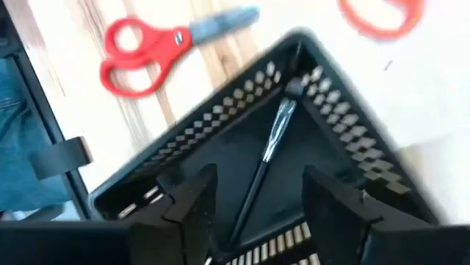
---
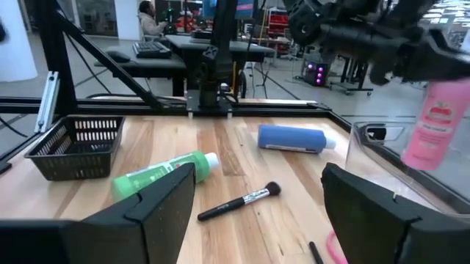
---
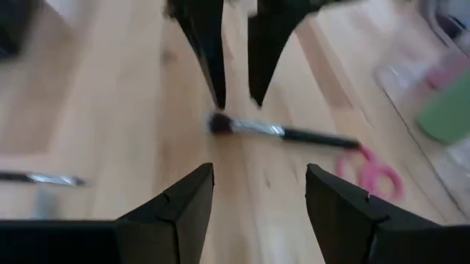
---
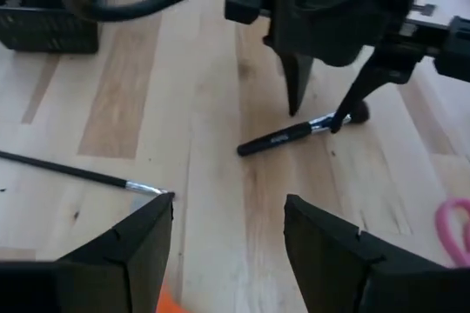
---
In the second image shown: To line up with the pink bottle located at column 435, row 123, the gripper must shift right.
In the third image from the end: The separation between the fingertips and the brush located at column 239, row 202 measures 24.7 centimetres.
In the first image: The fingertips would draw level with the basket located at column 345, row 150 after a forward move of 4.4 centimetres.
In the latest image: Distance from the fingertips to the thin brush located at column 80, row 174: 14.4 centimetres.
